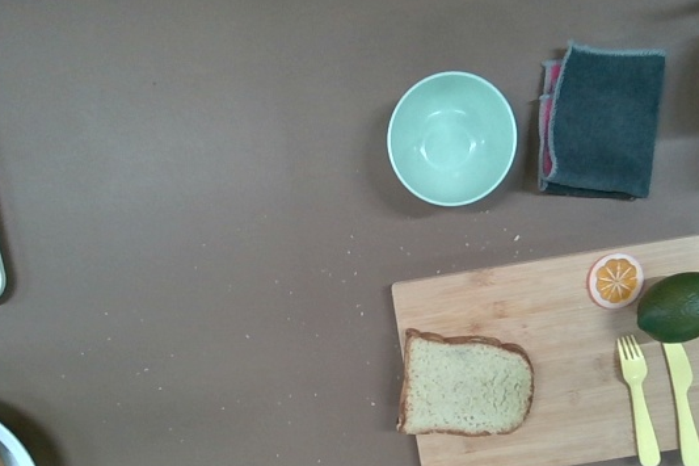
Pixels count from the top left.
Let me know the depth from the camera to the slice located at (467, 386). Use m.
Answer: Approximately 0.545m
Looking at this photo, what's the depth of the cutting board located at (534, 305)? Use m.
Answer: Approximately 0.541m
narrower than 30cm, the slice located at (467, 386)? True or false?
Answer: True
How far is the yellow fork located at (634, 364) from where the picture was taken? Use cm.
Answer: Approximately 54.0cm
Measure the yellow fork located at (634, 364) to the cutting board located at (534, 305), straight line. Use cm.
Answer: Approximately 12.4cm
